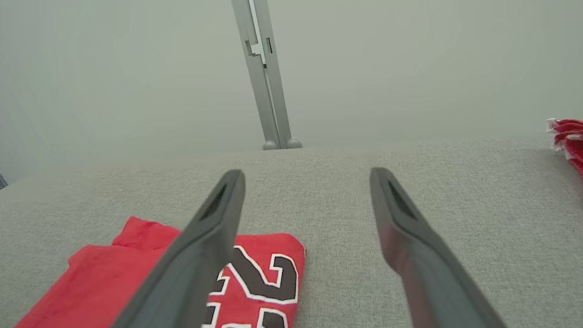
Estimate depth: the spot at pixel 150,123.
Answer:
88.9cm.
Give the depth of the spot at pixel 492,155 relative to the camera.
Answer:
38.3cm.
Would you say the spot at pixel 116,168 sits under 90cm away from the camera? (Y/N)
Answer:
Y.
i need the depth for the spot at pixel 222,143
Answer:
88.3cm.
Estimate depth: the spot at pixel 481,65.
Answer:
67.0cm.
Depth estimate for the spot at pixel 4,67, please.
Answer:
87.8cm.
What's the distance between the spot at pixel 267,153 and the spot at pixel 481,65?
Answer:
52.7cm.
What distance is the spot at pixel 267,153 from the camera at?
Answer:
49.5cm.
